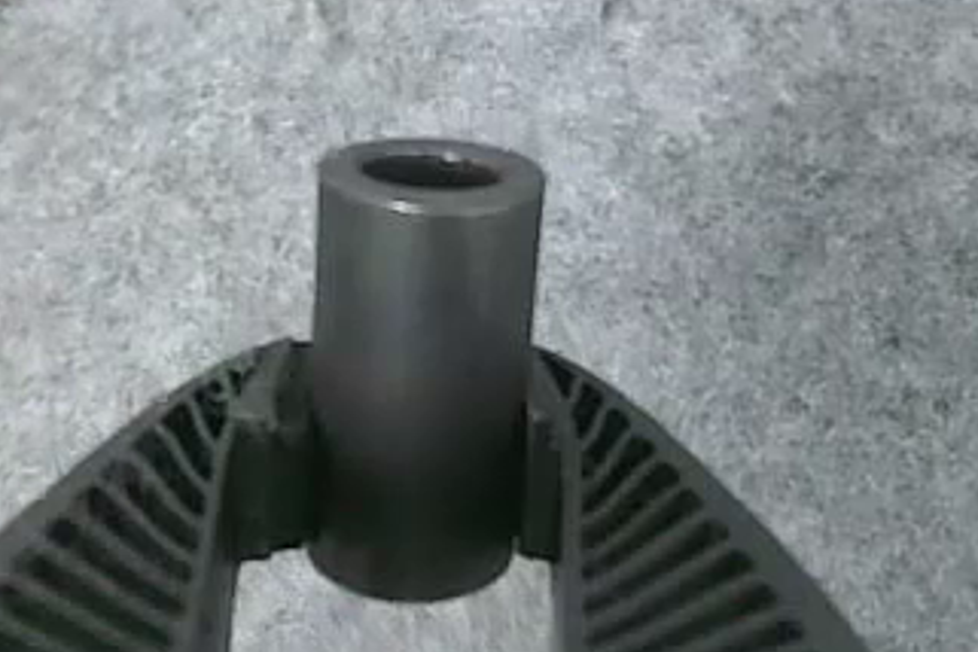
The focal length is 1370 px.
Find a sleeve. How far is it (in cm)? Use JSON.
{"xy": [425, 357], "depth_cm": 11.7}
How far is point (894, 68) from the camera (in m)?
0.257
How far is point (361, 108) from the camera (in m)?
0.269
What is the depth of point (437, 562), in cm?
12.3
